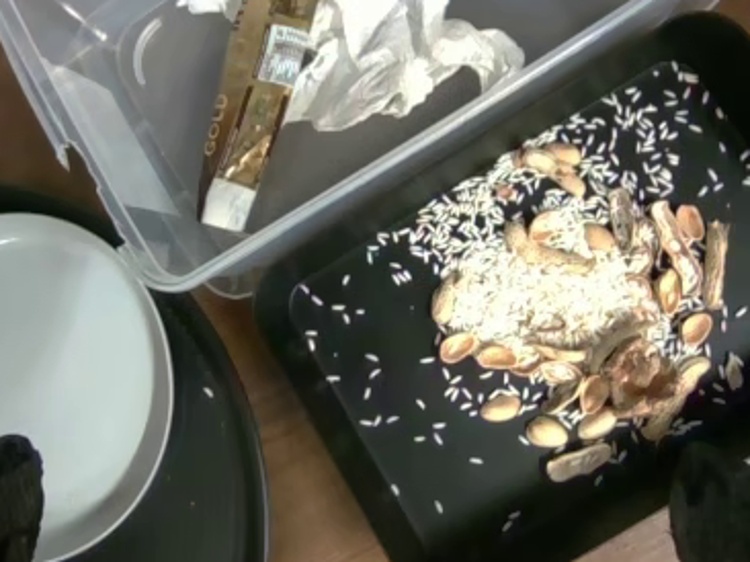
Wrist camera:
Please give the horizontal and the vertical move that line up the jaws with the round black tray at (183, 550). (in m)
left by 0.09 m; down by 0.23 m
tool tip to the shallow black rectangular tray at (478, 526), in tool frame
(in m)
right by 0.06 m; down by 0.21 m; forward by 0.17 m
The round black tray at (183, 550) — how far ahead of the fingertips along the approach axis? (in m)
0.18 m
